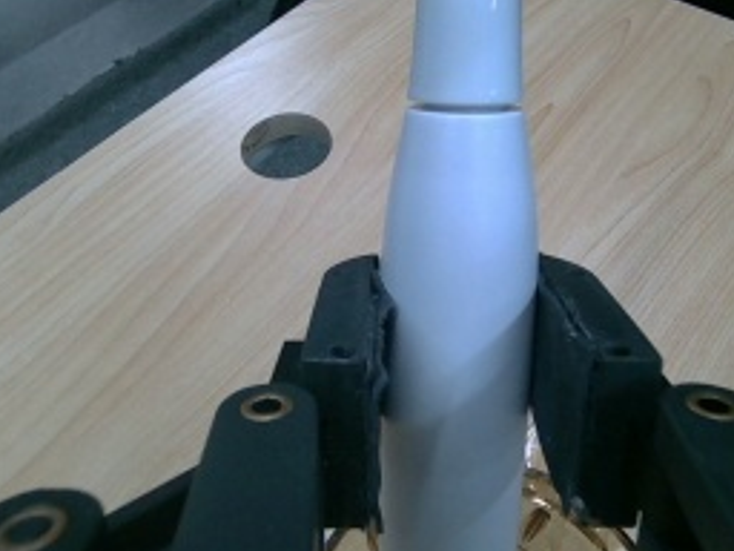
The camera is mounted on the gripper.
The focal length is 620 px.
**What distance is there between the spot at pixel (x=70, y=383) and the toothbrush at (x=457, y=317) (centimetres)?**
Just about 23.0cm.

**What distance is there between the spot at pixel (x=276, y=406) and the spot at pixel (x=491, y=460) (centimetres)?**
Just about 3.8cm.

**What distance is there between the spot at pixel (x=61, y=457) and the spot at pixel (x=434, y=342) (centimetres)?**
Just about 21.5cm.

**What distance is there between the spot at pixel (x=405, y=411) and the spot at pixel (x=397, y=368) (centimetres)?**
Just about 0.7cm.

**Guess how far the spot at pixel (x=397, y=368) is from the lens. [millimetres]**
About 95mm from the camera.

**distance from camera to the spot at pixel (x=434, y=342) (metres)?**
It's 0.091m away.

